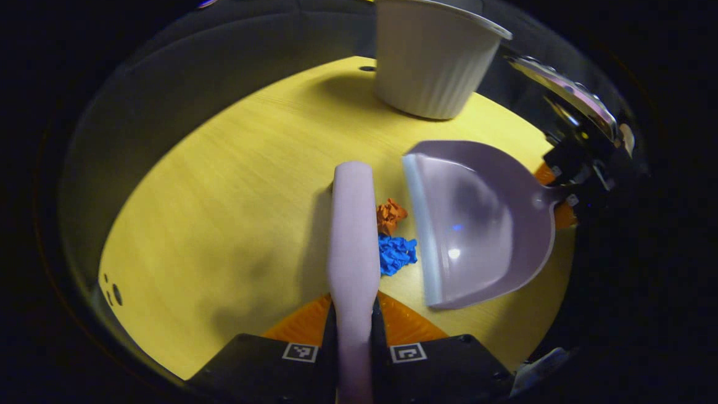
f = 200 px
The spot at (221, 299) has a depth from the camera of 14.0 cm.
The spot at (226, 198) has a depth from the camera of 19.5 cm.
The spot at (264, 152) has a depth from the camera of 23.0 cm.
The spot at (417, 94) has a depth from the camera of 23.7 cm.
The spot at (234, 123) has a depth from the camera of 26.0 cm.
